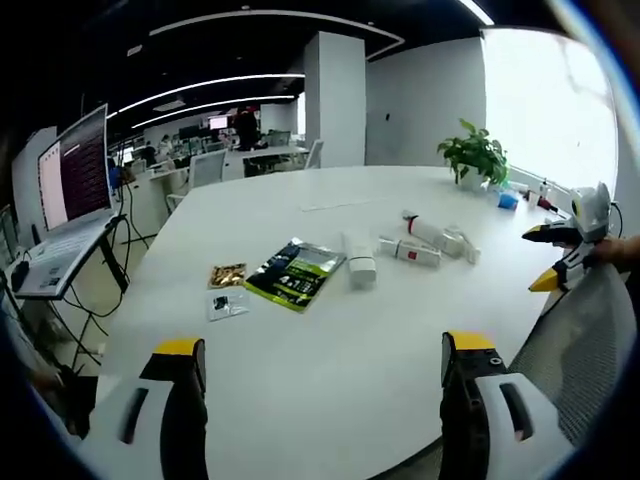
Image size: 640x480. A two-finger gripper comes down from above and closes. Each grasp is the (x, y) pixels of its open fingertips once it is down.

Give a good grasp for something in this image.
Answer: [[340, 254], [375, 254]]

